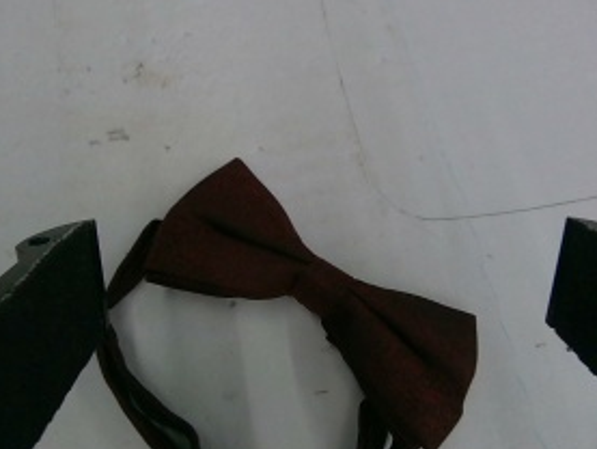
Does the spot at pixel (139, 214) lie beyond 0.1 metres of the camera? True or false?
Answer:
True.
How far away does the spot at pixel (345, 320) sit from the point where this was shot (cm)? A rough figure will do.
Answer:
Close to 16 centimetres.
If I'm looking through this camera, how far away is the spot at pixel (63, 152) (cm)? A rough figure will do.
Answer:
The depth is 18 centimetres.
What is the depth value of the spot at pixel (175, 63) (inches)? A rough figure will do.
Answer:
8 inches from the camera.
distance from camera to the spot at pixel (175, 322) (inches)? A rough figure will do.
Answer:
Around 7 inches.
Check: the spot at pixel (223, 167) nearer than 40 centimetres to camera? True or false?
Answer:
True.
